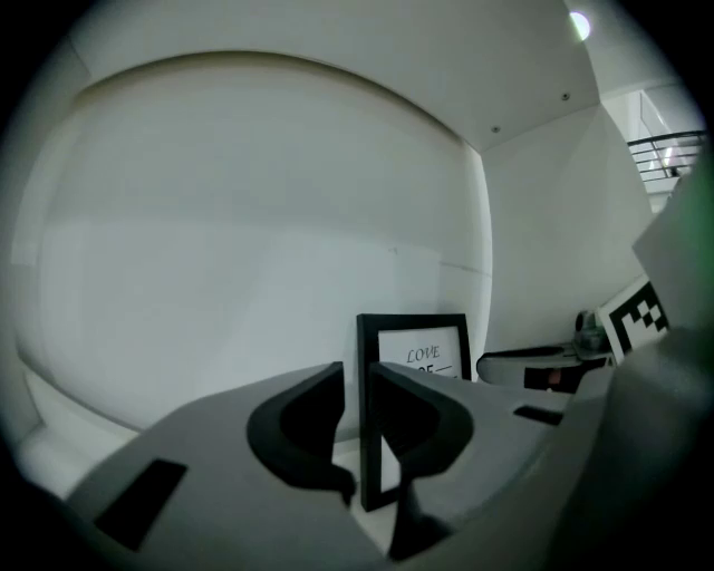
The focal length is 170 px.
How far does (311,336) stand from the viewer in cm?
13.0

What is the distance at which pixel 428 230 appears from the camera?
0.607 ft

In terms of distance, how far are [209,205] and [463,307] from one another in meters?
0.297

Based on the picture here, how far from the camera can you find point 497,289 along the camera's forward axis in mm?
222

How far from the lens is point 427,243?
0.183m

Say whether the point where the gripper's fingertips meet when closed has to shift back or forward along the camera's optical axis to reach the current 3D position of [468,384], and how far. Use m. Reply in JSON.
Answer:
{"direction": "back", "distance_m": 0.048}

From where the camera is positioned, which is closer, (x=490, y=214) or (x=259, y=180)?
(x=259, y=180)

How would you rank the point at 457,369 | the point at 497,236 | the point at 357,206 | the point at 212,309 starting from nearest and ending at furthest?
the point at 212,309
the point at 357,206
the point at 457,369
the point at 497,236

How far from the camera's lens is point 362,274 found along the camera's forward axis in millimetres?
150

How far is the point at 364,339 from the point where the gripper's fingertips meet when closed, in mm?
32

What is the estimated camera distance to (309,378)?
0.258 ft

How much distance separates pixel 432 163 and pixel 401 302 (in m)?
0.198

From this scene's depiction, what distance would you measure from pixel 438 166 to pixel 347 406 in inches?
12.36

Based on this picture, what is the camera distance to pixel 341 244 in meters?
0.143

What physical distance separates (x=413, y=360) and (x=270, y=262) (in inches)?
6.28

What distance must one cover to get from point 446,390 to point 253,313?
0.129 m

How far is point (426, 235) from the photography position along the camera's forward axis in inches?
7.22

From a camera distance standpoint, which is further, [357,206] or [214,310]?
[357,206]

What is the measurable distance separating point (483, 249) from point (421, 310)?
0.555 feet

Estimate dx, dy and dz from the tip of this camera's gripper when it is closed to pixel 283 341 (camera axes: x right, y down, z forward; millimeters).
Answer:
(-64, -8, 11)

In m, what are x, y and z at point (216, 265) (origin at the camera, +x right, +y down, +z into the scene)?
(-0.103, -0.013, 0.104)

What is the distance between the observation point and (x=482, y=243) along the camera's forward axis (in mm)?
232

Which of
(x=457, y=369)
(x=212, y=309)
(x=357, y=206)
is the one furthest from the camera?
(x=457, y=369)

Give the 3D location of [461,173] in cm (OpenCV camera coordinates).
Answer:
(17.1, -18.0, 21.9)

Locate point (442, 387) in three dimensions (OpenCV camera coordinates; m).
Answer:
(0.038, 0.046, 0.063)

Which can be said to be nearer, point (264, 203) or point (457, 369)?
point (264, 203)

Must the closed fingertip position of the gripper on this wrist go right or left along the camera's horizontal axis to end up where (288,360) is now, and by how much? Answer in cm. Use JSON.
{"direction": "left", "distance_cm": 6.2}
